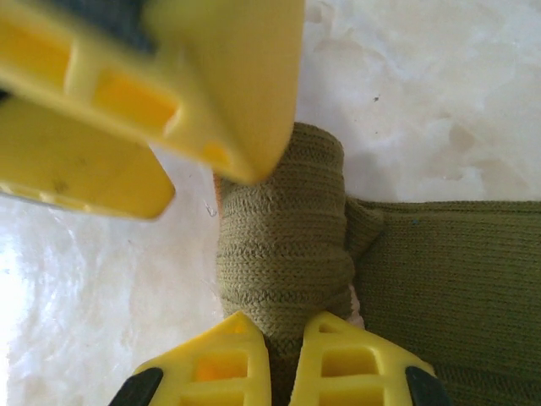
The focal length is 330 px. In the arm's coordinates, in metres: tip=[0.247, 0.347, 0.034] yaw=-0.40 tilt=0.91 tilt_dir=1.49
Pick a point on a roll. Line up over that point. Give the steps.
Roll: pixel (284, 245)
Where the gripper would land: (299, 334)
Offset right in the picture: about 0.010 m (measured parallel to the ground, though from here the point appears left of the landing spot)
Offset up in the picture: about 0.020 m
Picture right, in the arm's axes = (cos(yaw), sin(yaw)) = (cos(-0.40), sin(-0.40)) = (0.921, -0.389)
Picture up, in the arm's axes = (-sin(yaw), cos(yaw)) = (0.389, 0.921)
Move = offset right * picture right + offset up * picture up = 0.010 * (0.921, -0.389) + 0.020 * (0.389, 0.921) = (0.017, 0.015) m
New position = tip + move = (0.247, 0.347) + (0.017, 0.015) = (0.264, 0.362) m
Length of the move = sqrt(0.017^2 + 0.015^2) = 0.023 m
Lined up to begin with (within 0.02 m)? 0.023 >= 0.02, so no
